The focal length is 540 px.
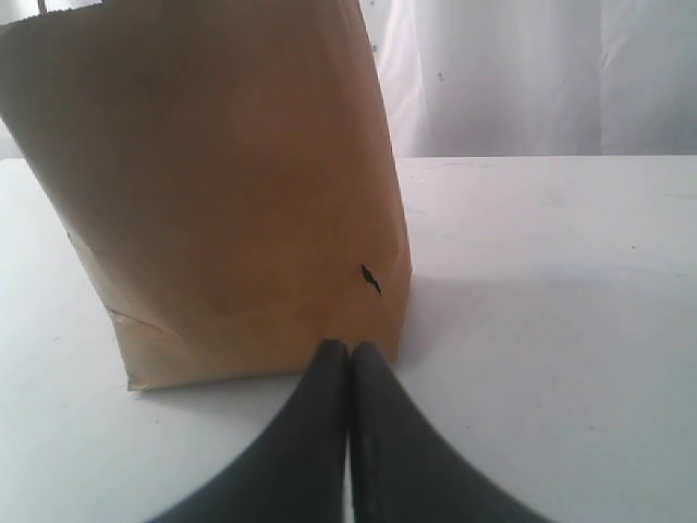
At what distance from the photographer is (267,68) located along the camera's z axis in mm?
280

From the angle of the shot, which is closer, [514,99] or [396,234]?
[396,234]

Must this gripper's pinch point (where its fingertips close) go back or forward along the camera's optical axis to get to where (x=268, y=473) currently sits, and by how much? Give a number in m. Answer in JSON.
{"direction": "back", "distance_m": 0.053}

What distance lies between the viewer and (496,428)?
31.4 centimetres

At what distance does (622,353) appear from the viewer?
351mm

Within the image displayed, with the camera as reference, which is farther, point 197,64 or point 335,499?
point 197,64

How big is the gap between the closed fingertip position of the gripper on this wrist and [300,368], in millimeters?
279

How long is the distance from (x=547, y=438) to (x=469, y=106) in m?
0.580

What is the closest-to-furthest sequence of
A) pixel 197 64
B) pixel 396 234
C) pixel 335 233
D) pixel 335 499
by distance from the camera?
pixel 335 499, pixel 197 64, pixel 335 233, pixel 396 234

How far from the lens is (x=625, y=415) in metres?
0.308

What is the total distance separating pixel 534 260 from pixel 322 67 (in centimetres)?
27.3

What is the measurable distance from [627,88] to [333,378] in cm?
73.4

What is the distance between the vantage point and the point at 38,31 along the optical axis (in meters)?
0.269

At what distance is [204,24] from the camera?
0.877ft

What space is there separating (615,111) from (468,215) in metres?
0.303

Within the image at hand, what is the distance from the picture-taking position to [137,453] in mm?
361

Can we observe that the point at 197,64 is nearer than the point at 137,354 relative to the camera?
Yes

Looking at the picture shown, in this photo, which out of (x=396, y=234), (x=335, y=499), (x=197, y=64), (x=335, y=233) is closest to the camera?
(x=335, y=499)

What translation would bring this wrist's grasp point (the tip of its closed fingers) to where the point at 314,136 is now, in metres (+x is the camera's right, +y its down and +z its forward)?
(-0.018, -0.089, 0.181)

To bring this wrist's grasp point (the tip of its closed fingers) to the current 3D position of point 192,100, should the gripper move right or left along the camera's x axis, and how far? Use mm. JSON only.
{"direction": "left", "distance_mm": 82}

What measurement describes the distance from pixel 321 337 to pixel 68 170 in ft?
0.620

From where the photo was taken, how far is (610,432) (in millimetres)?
300

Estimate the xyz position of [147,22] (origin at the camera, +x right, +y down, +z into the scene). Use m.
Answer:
(-0.098, -0.107, 0.267)

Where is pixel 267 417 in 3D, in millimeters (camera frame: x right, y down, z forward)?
(-54, 121, 366)

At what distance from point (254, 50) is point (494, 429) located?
0.815ft

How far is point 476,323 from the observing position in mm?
404

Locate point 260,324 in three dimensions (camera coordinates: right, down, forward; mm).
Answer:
(-59, 58, 369)
